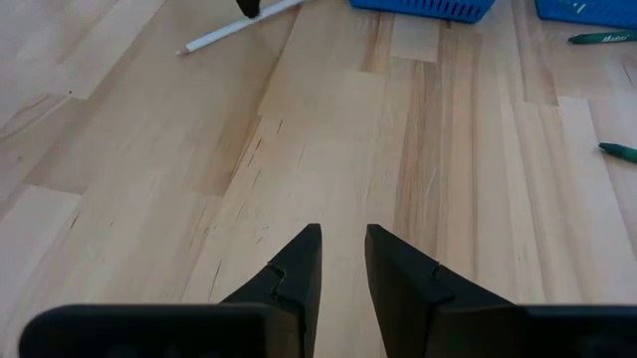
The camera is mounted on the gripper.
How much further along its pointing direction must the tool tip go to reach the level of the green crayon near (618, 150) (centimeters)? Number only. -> 12.4
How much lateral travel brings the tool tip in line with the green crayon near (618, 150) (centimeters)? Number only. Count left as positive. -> -20.4
